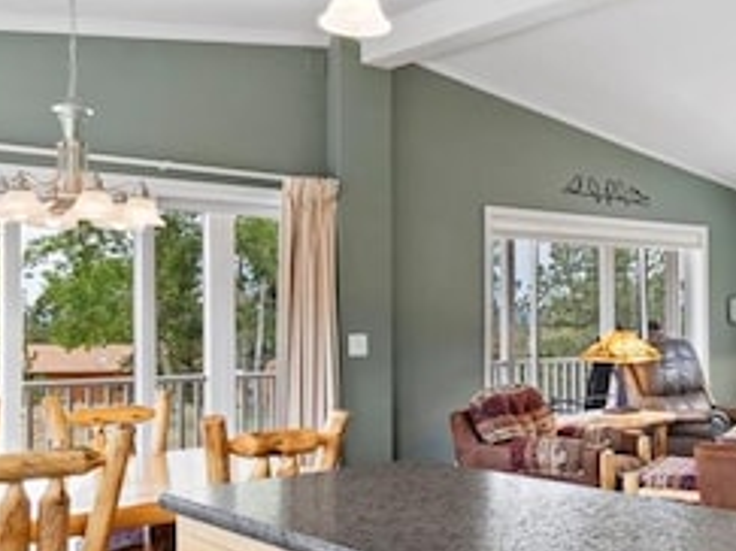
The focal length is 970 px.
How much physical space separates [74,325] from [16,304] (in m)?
0.30

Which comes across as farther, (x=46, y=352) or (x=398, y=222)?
(x=398, y=222)

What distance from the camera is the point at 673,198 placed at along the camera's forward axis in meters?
7.88

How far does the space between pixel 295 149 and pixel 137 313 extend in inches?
52.1

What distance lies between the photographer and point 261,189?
573 centimetres

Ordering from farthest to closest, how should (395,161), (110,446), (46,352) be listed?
(395,161), (46,352), (110,446)

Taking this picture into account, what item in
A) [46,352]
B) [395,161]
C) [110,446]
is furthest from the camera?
[395,161]

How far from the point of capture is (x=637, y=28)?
5417 mm

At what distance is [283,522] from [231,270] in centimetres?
376

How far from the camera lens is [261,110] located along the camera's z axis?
5816 millimetres

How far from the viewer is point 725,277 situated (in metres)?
8.33

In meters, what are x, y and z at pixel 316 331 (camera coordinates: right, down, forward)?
(-0.27, 0.32, 5.63)

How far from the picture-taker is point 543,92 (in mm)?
6674

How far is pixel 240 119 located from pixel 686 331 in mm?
4405

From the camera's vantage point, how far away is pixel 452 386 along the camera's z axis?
6.36 m

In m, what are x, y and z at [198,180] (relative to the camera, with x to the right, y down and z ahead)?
(-0.89, -0.51, 5.59)

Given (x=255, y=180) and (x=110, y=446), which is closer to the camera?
(x=110, y=446)

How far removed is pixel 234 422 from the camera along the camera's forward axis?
569cm

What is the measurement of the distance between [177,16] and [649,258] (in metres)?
4.37

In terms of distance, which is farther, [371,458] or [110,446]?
[371,458]

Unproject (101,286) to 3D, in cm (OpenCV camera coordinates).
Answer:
(-133, 7, 530)

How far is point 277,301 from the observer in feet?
18.8

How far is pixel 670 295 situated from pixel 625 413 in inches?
72.2
